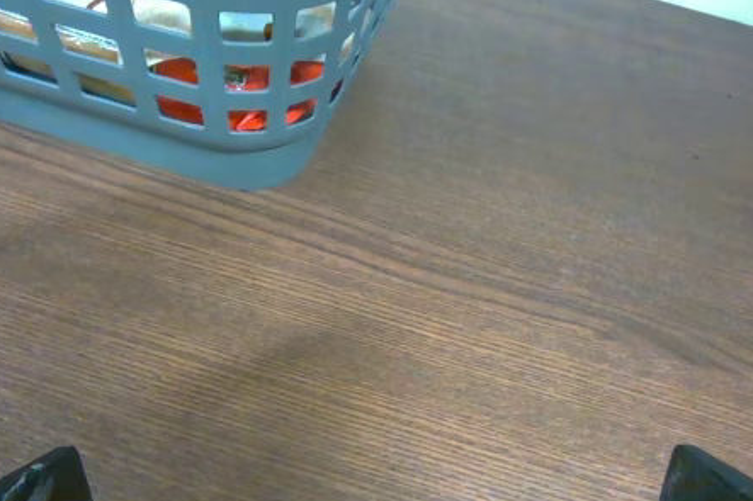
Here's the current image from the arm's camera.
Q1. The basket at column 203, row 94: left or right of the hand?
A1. left

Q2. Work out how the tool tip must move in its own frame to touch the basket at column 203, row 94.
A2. left: 7.3 cm, up: 4.5 cm and forward: 16.0 cm

